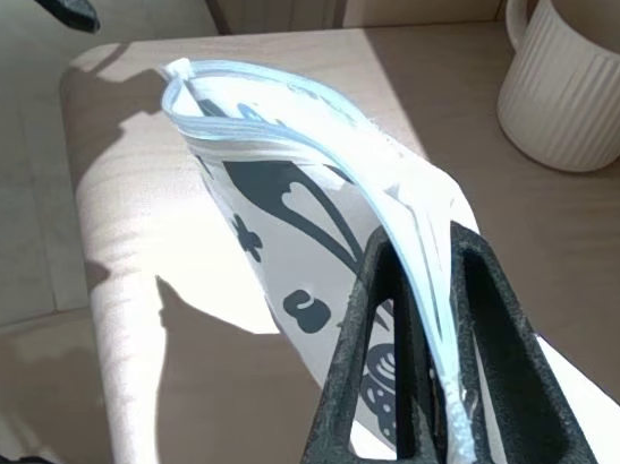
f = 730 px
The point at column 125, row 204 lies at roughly 408 mm from the camera.
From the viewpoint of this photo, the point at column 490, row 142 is 473 mm away.
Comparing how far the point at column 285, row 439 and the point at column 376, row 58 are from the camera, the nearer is the point at column 285, row 439.
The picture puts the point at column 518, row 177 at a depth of 457 mm.
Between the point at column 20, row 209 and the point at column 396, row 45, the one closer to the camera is the point at column 396, row 45.
